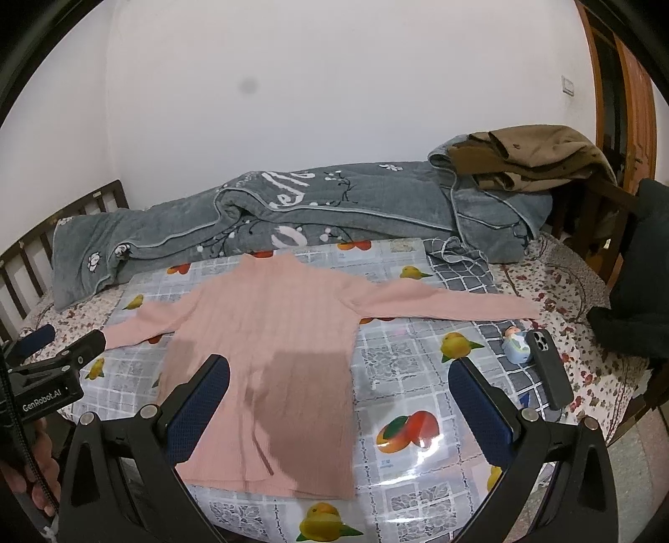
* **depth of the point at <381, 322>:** 449 millimeters
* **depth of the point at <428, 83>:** 714 millimeters
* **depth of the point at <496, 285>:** 519 millimeters
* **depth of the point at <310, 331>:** 442 millimeters
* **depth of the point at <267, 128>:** 842 millimeters
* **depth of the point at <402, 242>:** 631 millimeters
